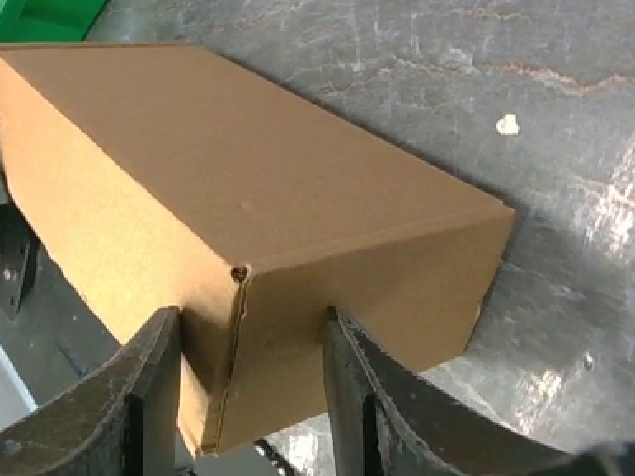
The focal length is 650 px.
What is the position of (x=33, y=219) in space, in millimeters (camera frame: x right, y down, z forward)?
(-102, -7, 225)

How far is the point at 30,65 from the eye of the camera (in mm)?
223

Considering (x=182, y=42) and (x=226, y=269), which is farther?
(x=182, y=42)

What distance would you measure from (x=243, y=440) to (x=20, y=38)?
309mm

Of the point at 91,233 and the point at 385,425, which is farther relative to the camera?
the point at 91,233

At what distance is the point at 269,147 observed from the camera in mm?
190

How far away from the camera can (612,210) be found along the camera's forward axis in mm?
174

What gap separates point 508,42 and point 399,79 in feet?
0.13

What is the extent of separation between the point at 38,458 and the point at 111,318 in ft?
0.39

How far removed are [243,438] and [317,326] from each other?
0.03m

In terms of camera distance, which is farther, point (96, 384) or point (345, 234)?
point (345, 234)

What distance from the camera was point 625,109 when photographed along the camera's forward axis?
0.568 feet

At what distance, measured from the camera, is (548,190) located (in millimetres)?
187

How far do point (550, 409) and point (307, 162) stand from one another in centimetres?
9.7

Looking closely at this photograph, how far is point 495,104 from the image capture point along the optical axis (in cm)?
19.9

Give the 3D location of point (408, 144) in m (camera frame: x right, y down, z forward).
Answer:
(0.030, -0.032, 0.221)

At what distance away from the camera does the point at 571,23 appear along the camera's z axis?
0.18m

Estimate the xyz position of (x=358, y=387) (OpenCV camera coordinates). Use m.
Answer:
(0.006, 0.023, 0.099)

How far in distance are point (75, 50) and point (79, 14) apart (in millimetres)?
141

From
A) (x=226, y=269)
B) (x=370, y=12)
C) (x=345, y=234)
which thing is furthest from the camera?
(x=370, y=12)

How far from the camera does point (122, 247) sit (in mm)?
166

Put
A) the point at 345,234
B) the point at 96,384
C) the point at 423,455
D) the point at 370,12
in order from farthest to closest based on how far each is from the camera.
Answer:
the point at 370,12
the point at 345,234
the point at 96,384
the point at 423,455

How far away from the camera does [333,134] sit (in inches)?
8.32
